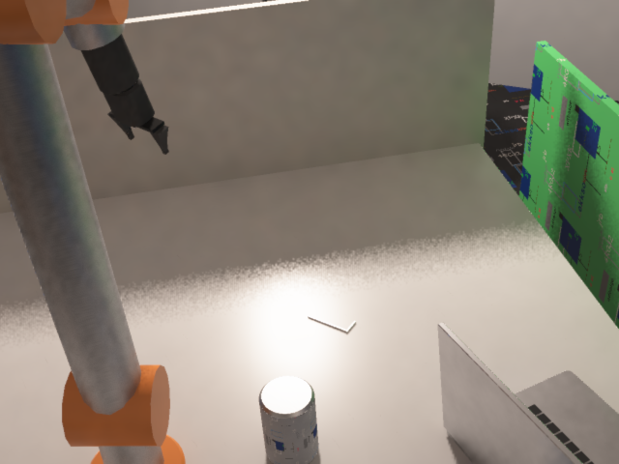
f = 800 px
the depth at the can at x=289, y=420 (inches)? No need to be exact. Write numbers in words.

forty-one inches

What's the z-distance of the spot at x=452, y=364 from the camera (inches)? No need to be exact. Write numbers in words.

forty inches

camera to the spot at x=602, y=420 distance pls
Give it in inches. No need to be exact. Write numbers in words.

forty-four inches

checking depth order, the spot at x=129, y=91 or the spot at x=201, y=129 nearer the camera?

the spot at x=129, y=91

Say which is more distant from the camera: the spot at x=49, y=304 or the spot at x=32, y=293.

the spot at x=32, y=293

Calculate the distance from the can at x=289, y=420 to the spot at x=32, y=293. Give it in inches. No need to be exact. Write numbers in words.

twenty-five inches

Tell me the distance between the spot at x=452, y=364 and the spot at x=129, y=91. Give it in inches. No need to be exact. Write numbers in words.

twenty-two inches

